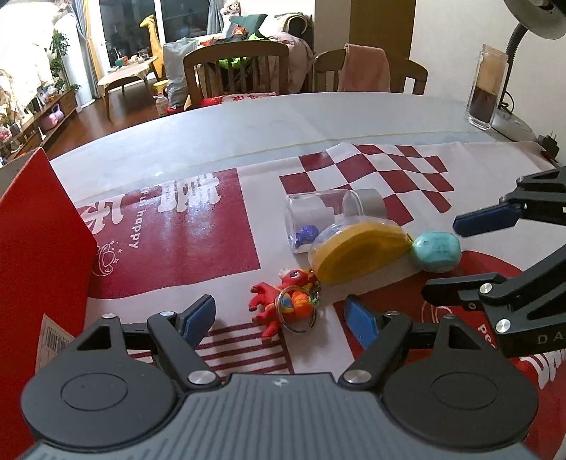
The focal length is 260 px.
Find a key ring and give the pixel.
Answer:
(283, 306)

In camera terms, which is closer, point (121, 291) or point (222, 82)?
point (121, 291)

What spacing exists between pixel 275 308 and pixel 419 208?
0.505 ft

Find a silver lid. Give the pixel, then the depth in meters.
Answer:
(371, 203), 0.176 meters

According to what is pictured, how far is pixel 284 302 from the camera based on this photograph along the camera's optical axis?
152 millimetres

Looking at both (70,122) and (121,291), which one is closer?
(121,291)

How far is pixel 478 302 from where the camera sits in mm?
100

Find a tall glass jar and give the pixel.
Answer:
[486,88]

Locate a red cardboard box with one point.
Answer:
(39, 255)

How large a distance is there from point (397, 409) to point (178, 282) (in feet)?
0.544

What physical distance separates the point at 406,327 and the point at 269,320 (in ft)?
0.269

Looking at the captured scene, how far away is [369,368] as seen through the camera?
62 millimetres

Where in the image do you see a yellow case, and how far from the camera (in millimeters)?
[357, 251], 153 millimeters

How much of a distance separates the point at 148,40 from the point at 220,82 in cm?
335.3

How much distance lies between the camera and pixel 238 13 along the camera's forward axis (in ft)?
10.154

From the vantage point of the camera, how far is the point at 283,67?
974mm

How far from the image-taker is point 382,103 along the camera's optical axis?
407 mm

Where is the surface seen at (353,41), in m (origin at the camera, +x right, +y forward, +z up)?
(0.567, 1.586, 1.504)

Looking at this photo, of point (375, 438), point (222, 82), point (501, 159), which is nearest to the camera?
point (375, 438)

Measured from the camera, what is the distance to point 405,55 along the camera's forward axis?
5.770 ft

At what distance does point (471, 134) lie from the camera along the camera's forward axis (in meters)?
0.355

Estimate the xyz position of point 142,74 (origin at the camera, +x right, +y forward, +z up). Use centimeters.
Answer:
(-151.9, 223.9, 179.2)
